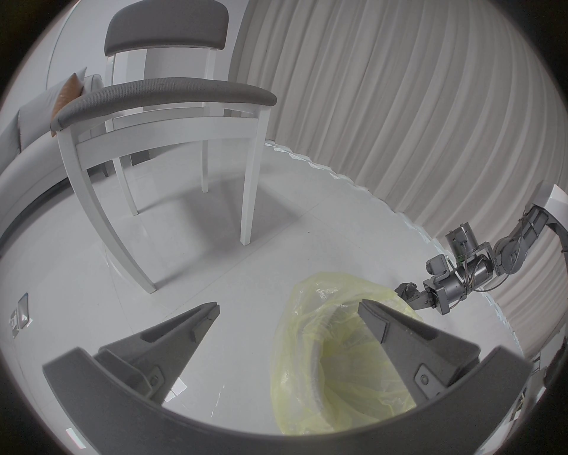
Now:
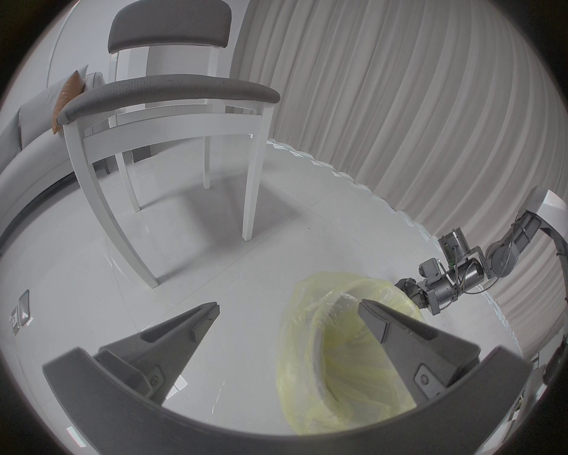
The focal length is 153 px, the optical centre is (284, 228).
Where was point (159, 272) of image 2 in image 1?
[156, 277]
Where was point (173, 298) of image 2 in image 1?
[171, 303]
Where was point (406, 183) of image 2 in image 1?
[405, 185]
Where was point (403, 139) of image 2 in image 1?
[402, 140]
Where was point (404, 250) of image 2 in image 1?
[404, 252]
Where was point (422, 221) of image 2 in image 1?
[423, 223]
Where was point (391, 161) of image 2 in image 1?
[390, 163]
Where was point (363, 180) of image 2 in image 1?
[363, 182]
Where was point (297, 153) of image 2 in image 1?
[295, 156]
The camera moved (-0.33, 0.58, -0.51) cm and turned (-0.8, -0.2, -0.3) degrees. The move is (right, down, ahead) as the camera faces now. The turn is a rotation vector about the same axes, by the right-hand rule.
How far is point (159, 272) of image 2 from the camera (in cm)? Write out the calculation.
Match in image 1: (156, 277)
Lens distortion: too large to triangulate
Depth by eye ≈ 36.9 cm
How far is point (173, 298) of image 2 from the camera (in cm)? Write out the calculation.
Match in image 1: (171, 303)
Lens distortion: too large to triangulate
Depth by eye ≈ 33.6 cm
